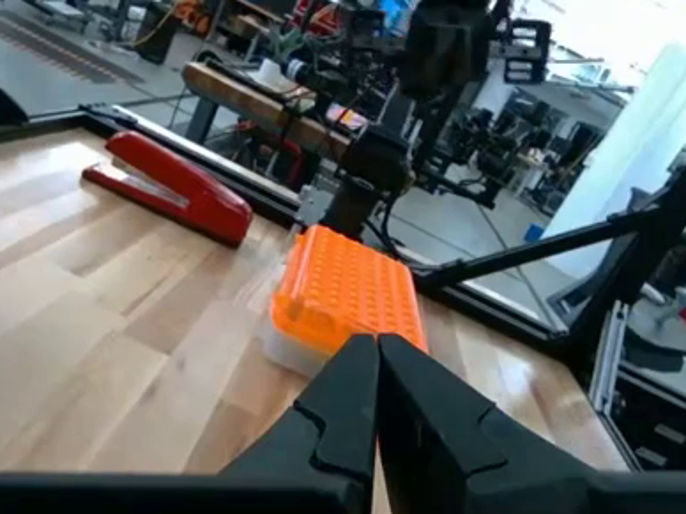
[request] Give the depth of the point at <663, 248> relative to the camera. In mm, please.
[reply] 720 mm
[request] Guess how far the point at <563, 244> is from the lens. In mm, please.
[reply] 742 mm
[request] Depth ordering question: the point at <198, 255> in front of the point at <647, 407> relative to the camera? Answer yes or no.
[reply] yes
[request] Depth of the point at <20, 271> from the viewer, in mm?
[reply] 409 mm
